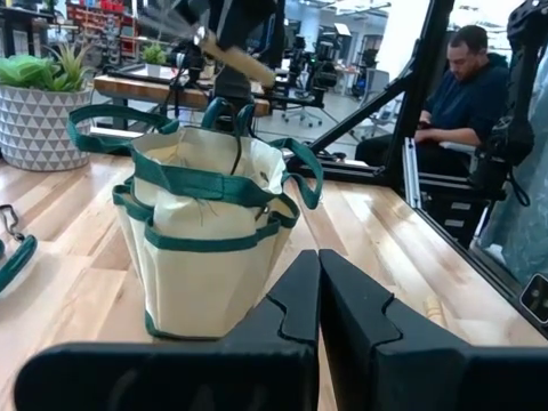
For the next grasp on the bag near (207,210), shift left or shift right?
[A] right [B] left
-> B
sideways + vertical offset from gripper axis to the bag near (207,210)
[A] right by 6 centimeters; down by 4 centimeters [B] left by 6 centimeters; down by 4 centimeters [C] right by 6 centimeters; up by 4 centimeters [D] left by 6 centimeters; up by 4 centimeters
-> B
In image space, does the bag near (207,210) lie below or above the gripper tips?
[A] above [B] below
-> A
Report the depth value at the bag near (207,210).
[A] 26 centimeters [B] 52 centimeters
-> A
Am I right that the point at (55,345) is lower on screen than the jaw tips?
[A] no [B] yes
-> B
